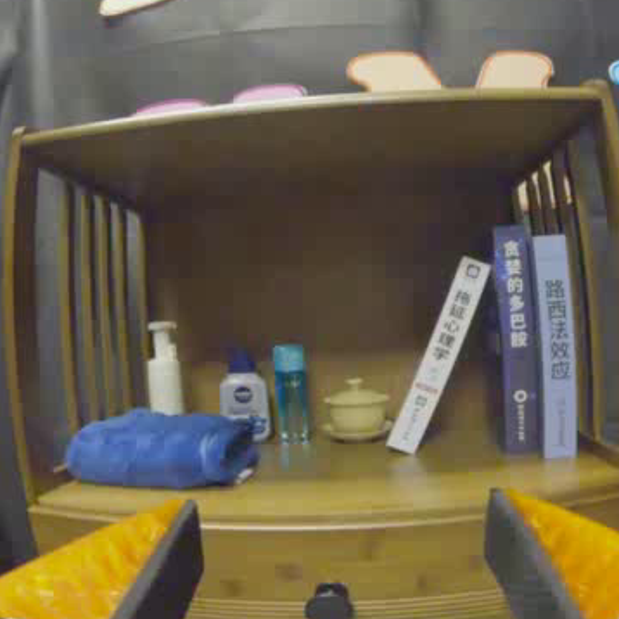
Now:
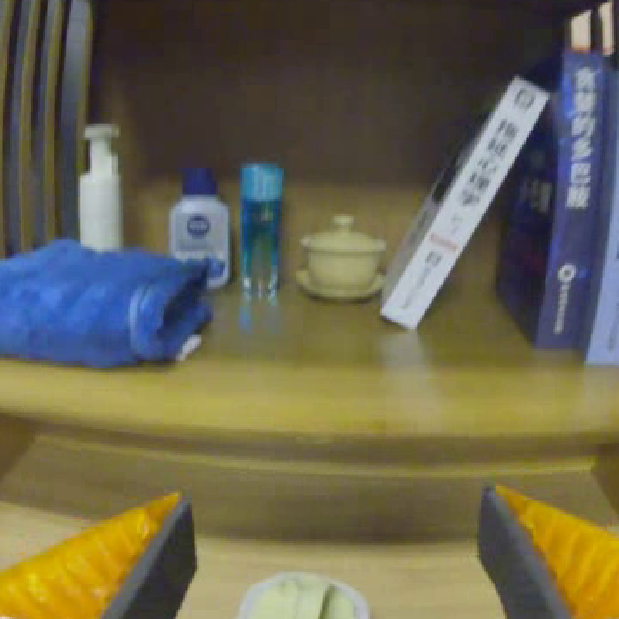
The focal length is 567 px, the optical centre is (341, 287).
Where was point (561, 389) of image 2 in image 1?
[529, 477]
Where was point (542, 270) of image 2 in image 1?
[502, 397]
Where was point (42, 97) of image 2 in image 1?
[114, 296]
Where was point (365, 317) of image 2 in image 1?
[377, 449]
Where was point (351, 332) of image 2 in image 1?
[367, 460]
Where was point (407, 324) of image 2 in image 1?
[407, 450]
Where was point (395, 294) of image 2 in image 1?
[396, 430]
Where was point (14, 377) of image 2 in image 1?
[119, 497]
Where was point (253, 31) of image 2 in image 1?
[269, 234]
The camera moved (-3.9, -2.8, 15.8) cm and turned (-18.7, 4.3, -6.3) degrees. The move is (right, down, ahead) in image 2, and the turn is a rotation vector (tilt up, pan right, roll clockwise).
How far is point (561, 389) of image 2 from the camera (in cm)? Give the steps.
In image 1: (529, 477)
Lens distortion: too large to triangulate
Depth by eye ~ 35.5 cm
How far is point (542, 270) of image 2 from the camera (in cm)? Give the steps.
In image 1: (502, 397)
Lens distortion: too large to triangulate
Depth by eye ~ 43.5 cm
